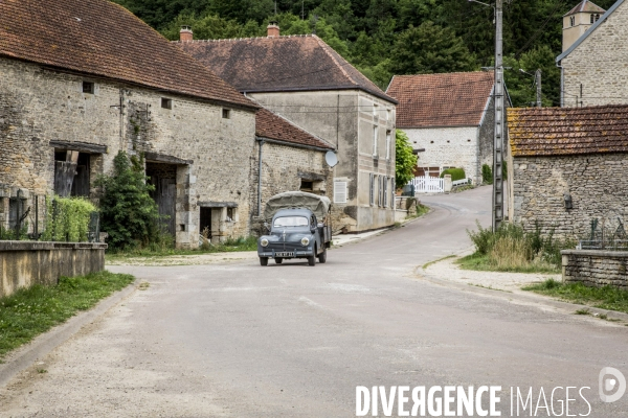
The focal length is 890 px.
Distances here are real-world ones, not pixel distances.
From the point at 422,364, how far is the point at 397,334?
2.27 m

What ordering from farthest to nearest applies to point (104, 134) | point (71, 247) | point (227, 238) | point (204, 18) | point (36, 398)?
point (204, 18)
point (227, 238)
point (104, 134)
point (71, 247)
point (36, 398)

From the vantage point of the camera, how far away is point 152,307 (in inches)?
597

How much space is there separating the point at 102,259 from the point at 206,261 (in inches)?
344

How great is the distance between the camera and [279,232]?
92.5 feet

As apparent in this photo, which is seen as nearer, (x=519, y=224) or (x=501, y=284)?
(x=501, y=284)

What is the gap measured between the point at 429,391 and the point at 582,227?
69.0 ft

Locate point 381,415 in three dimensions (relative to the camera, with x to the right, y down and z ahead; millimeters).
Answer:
(517, 1584, 6840)

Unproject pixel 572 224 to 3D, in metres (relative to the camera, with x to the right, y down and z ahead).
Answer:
(7.93, 0.47, 27.44)

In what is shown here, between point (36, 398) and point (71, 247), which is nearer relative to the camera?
point (36, 398)

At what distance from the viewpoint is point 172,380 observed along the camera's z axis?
8.38m

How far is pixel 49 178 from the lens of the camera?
30.9m

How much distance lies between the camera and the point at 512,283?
2020 centimetres

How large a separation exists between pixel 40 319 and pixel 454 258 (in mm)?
21294

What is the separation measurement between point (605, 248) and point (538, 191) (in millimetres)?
8483

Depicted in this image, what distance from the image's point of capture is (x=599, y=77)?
1681 inches

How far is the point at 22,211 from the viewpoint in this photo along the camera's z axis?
15.5 m

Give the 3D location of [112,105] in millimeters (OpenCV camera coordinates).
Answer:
(-7592, -3924, 33625)

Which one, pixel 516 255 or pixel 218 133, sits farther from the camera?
pixel 218 133

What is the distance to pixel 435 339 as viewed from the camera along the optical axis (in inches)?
429

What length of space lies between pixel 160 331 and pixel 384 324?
3.07 metres

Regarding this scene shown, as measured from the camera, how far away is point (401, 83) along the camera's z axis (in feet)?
245

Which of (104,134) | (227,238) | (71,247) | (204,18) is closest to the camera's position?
(71,247)
